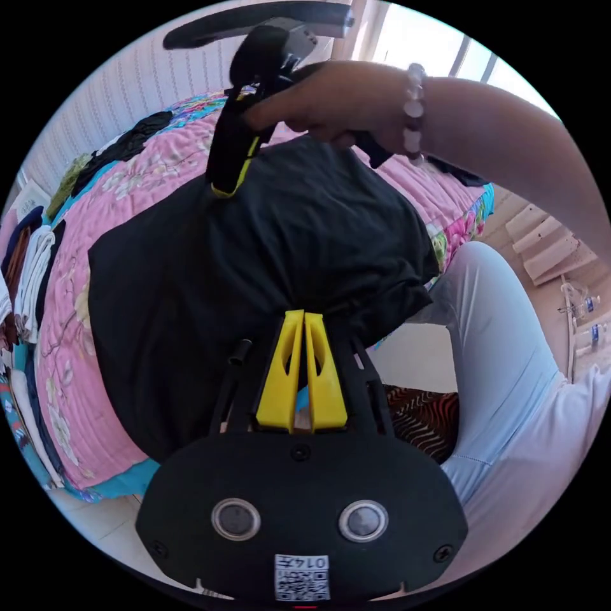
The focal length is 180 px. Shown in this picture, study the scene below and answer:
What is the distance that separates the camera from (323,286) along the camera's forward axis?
17.3 centimetres

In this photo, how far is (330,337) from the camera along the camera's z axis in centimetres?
10.0

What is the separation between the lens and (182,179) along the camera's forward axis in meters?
0.230

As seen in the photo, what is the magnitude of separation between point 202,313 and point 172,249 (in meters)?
0.089

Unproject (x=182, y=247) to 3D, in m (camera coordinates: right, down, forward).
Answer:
(-0.136, -0.070, 0.159)

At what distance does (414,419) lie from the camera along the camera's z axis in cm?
24.5

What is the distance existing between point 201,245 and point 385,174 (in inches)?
13.19

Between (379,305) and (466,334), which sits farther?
(466,334)

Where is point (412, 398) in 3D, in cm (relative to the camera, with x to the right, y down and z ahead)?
(21.5, 17.7, 30.9)

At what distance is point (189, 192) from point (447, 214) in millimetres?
461

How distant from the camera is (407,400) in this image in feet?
1.009

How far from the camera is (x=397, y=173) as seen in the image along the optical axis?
265 millimetres

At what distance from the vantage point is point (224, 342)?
0.147m

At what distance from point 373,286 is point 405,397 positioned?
294 millimetres

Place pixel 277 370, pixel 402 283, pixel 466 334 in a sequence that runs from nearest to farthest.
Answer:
pixel 277 370 → pixel 402 283 → pixel 466 334

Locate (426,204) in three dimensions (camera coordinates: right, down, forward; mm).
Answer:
(220, -199, 253)

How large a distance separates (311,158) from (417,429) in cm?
45.9

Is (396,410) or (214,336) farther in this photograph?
(396,410)

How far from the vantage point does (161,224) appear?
6.48 inches

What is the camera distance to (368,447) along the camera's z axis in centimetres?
4.6

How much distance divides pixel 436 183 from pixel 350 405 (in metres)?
0.498

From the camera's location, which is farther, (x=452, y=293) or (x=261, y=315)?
(x=452, y=293)

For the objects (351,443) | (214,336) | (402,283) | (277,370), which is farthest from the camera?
(402,283)
